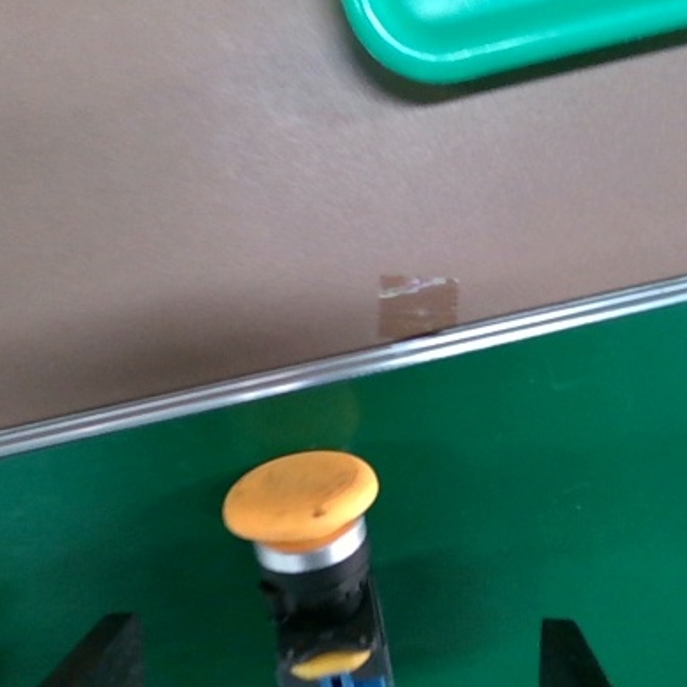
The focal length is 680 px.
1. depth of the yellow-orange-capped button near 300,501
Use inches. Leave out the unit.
6.8
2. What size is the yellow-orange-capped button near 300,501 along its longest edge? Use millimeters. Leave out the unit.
39
